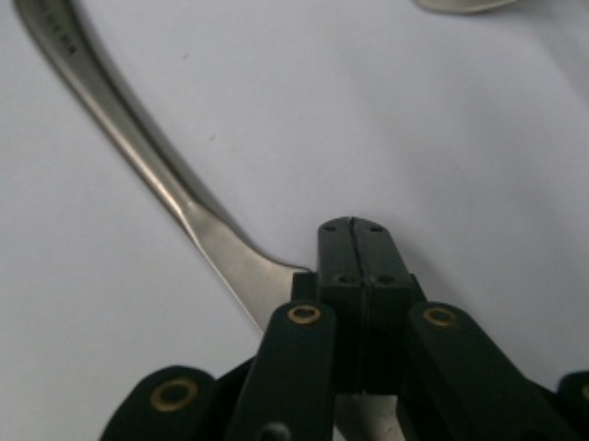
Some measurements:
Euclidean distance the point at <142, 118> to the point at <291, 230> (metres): 0.061
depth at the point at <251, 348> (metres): 0.103
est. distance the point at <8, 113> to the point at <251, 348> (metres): 0.115
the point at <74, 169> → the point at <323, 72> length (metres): 0.084
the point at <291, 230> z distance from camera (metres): 0.113
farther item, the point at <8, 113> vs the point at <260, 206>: point at <8, 113>
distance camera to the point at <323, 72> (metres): 0.120
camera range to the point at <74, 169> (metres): 0.129
